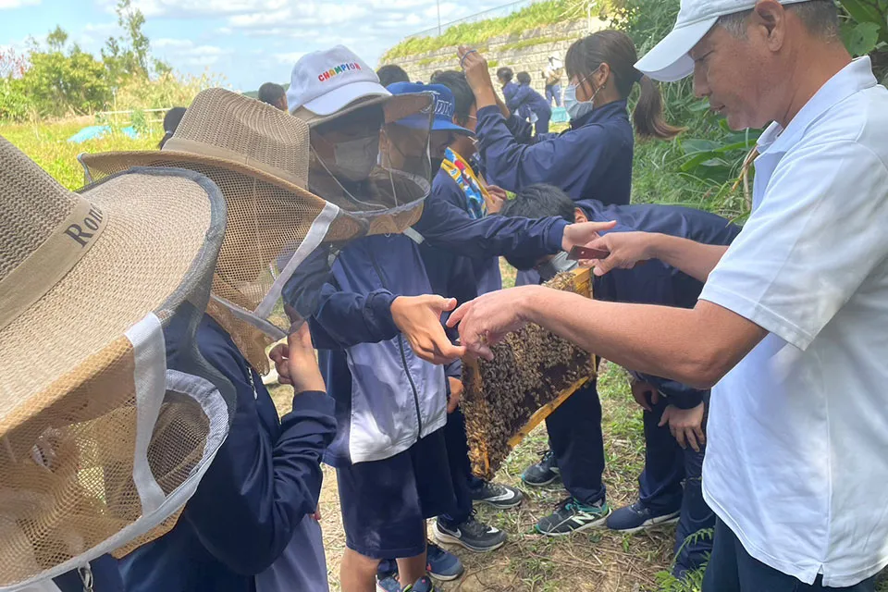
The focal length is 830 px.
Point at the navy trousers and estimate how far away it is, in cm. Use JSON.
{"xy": [673, 492], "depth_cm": 195.3}
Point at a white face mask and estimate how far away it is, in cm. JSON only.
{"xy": [578, 104], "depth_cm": 212.1}
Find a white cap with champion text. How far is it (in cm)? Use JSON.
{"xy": [331, 81], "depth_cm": 153.6}
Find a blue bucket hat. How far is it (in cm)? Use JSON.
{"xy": [438, 106], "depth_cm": 198.1}
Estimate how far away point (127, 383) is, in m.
0.854
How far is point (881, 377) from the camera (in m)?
1.090
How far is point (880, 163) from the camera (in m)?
1.026
